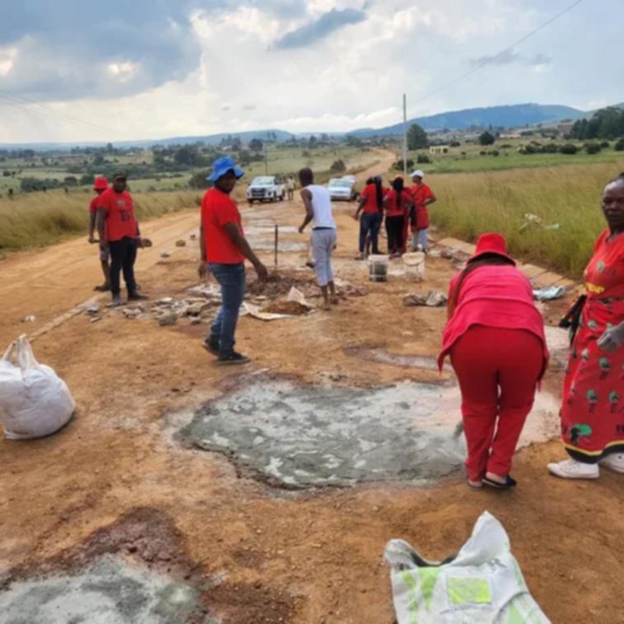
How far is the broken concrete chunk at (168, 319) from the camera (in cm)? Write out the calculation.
Opposite edges: (158, 320), (177, 318)
Actual span ≈ 23.0 cm
Span in the image = sqrt((177 - 158)^2 + (320 - 318)^2) = 19 px
Focal length ≈ 610 px
Distance = focal length * actual span / span in the image = 610 * 23.0 / 19 = 738.4 cm
